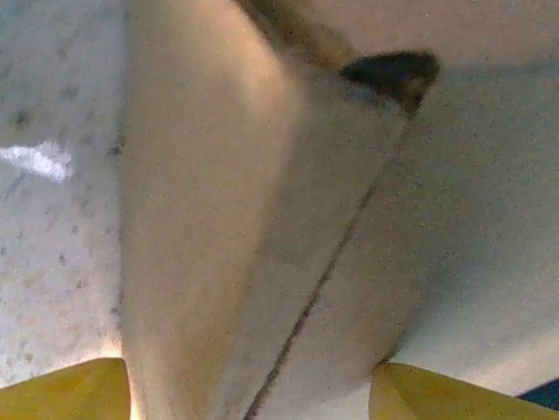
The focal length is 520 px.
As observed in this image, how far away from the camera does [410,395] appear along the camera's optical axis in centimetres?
7.8

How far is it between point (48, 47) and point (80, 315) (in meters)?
0.080

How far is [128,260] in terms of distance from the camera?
0.114m

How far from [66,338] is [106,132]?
0.072 m

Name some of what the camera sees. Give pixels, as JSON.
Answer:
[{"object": "paper box", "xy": [255, 212]}]

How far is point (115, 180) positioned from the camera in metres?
0.102

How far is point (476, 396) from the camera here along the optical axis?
0.254ft

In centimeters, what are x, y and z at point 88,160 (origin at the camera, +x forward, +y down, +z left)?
(9.4, -0.9, 3.6)

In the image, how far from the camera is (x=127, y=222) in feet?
0.345

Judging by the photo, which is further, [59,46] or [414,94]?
[59,46]

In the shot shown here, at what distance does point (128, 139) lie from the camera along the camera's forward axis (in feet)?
0.299

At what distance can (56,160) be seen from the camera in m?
0.091

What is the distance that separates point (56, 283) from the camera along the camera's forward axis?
118 mm

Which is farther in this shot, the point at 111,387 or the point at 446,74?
the point at 111,387

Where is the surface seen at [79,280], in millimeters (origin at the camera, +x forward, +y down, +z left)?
(121, 17, 48)

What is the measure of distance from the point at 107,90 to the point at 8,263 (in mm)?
47

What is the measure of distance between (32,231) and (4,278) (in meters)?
0.016

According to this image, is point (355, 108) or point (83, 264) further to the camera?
point (83, 264)
